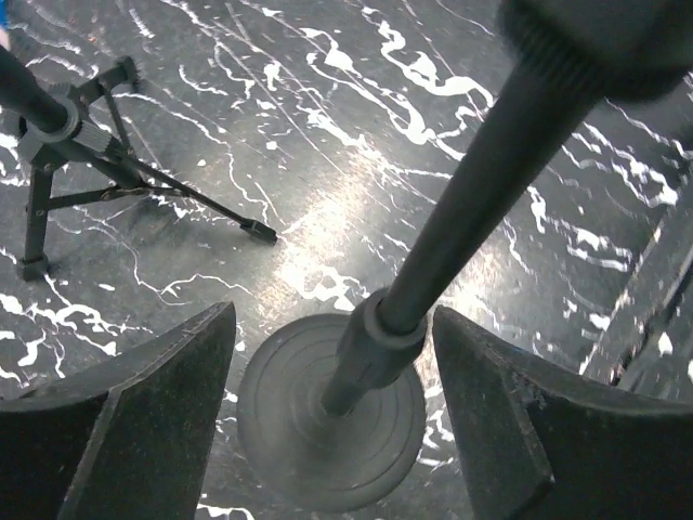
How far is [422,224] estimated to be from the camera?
28.8 centimetres

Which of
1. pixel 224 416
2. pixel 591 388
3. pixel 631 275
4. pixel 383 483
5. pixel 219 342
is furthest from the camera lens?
pixel 631 275

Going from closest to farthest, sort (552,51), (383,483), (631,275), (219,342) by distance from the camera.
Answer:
(552,51), (219,342), (383,483), (631,275)

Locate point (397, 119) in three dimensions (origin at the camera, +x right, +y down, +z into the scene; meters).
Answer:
(0.042, -0.101, 0.298)

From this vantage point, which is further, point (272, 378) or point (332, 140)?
point (332, 140)

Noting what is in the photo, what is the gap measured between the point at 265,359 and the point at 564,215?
0.731ft

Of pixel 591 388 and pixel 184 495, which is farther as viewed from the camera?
pixel 184 495

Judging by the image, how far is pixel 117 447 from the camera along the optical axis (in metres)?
0.072

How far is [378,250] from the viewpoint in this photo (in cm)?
28.3

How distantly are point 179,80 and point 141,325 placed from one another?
6.74 inches

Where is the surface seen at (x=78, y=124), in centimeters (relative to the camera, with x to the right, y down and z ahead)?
(-11.6, -6.2, 18.7)

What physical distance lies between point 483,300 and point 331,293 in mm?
101

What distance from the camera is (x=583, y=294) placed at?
28.4 centimetres

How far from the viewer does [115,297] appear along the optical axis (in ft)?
0.896

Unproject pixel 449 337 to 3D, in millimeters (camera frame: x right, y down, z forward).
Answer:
(34, 22, 129)

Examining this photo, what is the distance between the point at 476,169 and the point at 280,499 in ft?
0.836

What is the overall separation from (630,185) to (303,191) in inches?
9.08

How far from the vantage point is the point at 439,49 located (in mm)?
307

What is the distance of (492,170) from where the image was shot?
6.7 cm

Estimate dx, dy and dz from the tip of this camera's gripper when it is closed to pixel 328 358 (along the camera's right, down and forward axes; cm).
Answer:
(-0.4, 3.7, 10.0)

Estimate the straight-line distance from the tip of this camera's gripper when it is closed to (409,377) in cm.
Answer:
12.6

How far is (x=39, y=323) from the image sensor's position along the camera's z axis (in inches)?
10.59

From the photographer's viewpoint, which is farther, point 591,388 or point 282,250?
point 282,250

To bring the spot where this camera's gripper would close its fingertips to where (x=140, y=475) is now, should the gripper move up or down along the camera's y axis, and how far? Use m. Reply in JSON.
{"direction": "down", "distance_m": 0.022}

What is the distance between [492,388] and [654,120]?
0.315m

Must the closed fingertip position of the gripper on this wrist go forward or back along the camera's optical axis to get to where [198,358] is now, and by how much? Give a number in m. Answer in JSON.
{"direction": "back", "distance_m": 0.036}

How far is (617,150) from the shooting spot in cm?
30.0
